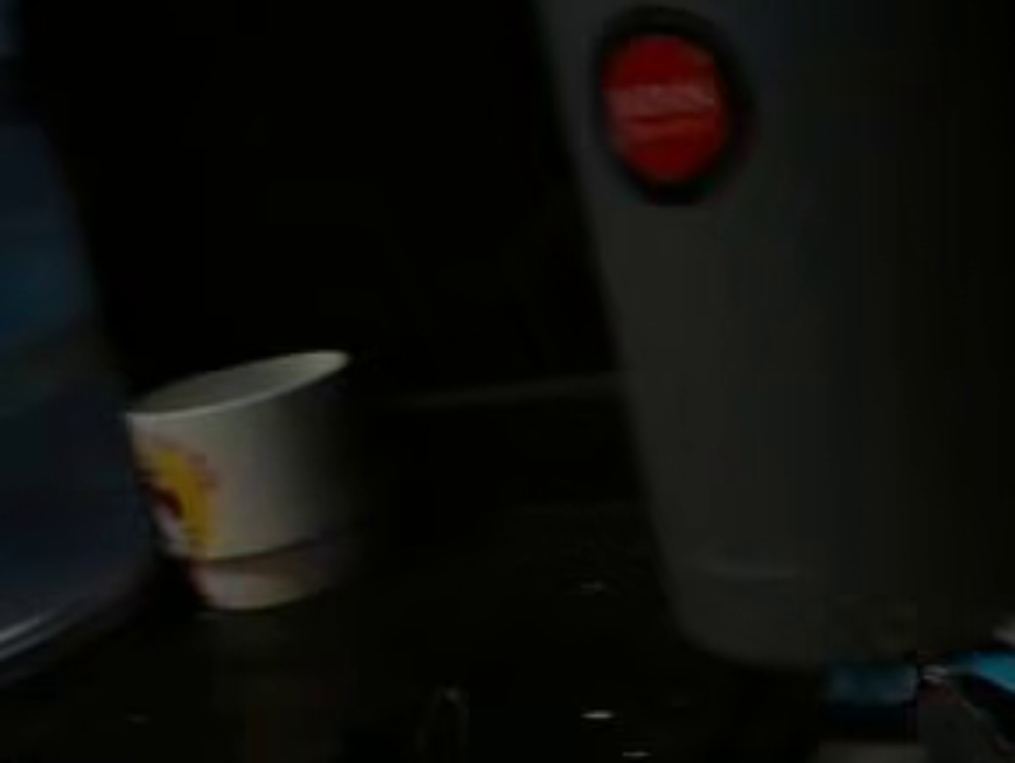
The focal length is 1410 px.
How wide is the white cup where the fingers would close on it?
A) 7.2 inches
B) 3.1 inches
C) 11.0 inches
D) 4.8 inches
B
